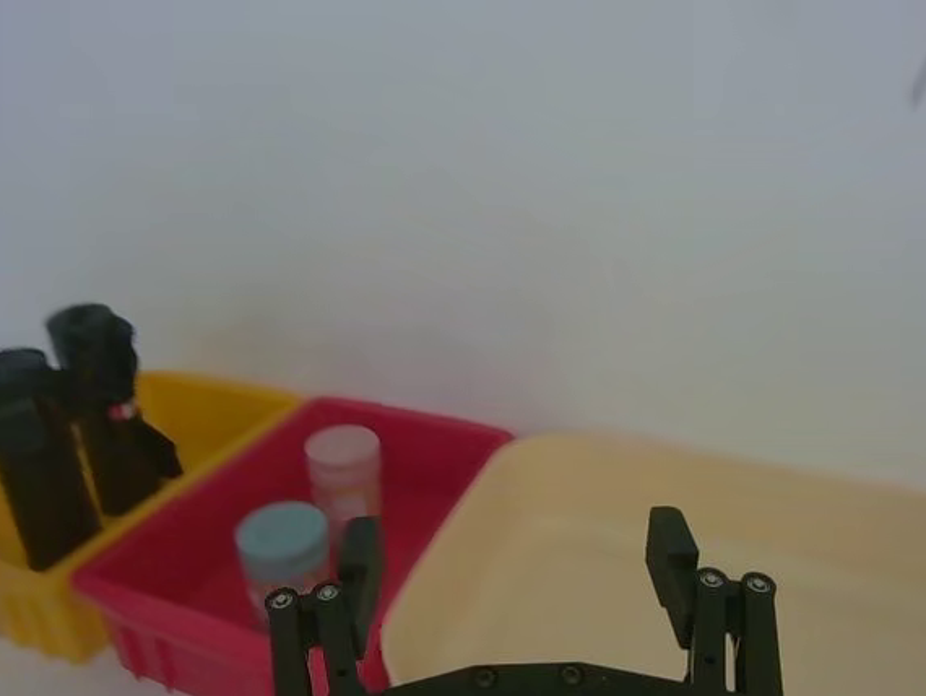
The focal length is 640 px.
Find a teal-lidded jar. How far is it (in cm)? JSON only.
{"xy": [285, 537], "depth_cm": 34.9}
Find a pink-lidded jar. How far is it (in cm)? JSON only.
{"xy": [343, 454], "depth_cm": 43.1}
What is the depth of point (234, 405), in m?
0.552
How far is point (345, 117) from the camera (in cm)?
44.3
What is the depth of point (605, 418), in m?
0.465
